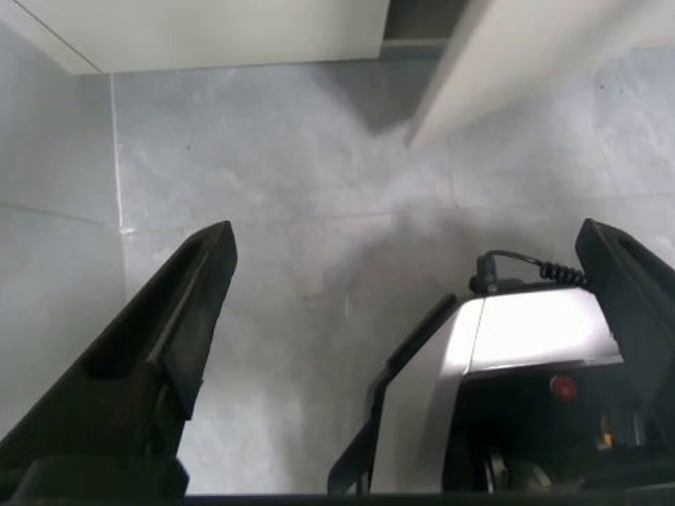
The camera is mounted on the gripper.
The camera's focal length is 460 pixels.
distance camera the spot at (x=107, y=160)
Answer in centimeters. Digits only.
76
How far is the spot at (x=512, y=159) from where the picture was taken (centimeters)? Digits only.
79
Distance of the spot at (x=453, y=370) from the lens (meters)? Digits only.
0.54
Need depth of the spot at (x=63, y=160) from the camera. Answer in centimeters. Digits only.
64
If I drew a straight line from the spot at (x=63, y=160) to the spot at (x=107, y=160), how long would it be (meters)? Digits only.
0.11
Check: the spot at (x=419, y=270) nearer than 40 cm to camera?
No.
